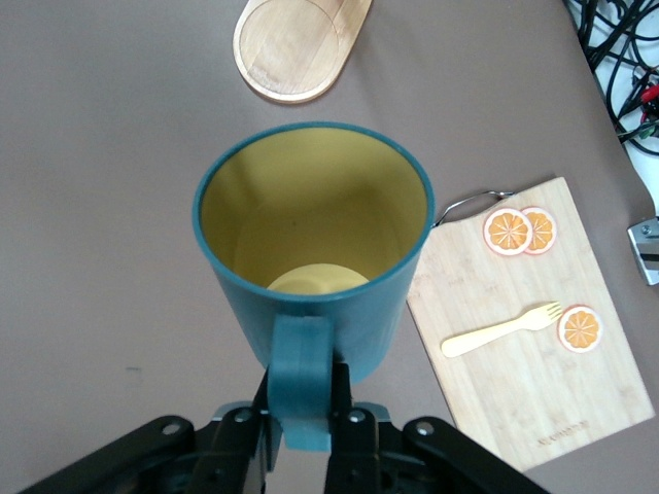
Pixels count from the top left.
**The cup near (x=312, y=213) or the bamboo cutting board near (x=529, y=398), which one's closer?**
I'd say the cup.

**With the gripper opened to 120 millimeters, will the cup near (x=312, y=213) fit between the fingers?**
Yes.

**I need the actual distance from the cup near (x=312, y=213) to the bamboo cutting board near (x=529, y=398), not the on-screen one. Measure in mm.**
Close to 448 millimeters.

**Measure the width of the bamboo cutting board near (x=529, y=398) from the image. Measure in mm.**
Maybe 241 millimeters.

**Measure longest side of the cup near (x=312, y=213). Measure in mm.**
I make the cup near (x=312, y=213) about 111 millimeters.

